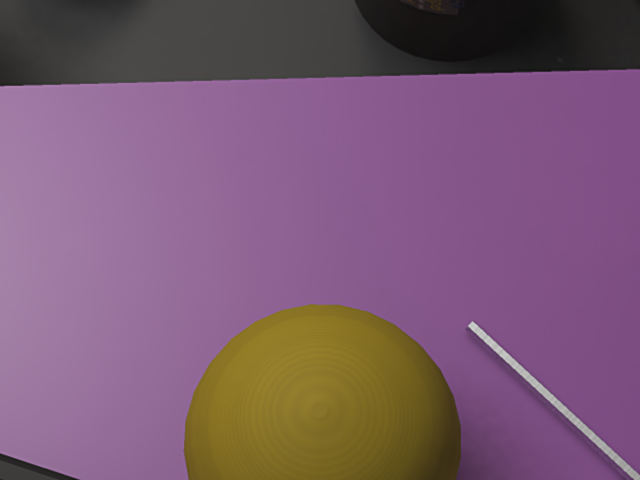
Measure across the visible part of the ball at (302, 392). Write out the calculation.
Actual size: about 5.1 cm
Edges: (194, 392), (451, 392)
Size in pixels = 451 - 194 = 257 px
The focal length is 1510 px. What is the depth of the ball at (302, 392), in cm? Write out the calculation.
Distance from the camera = focal length * actual size / size in pixels = 1510 * 5.1 / 257 = 30.0 cm
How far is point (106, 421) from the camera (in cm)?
34.2
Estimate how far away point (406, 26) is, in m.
0.635
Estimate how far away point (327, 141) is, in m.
0.364
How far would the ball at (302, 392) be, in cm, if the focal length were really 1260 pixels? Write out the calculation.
Distance from the camera = focal length * actual size / size in pixels = 1260 * 5.1 / 257 = 25.0 cm
